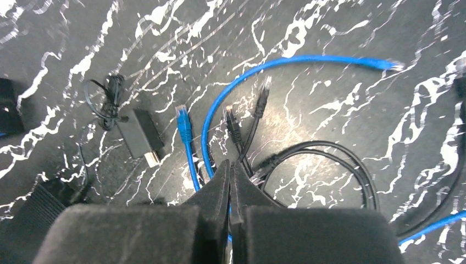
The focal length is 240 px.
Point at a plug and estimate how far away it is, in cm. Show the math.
Location: (138, 130)
Edge pixels: (129, 111), (155, 165)
Size in the image = √((155 − 129)² + (165 − 111)²) = 60 px
True size ≈ 6.5 cm
Distance = focal length × true size ÷ size in the image = 240 × 6.5 ÷ 60 = 26.0 cm
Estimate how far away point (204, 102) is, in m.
0.278
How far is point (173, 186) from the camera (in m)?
0.286
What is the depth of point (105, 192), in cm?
29.2
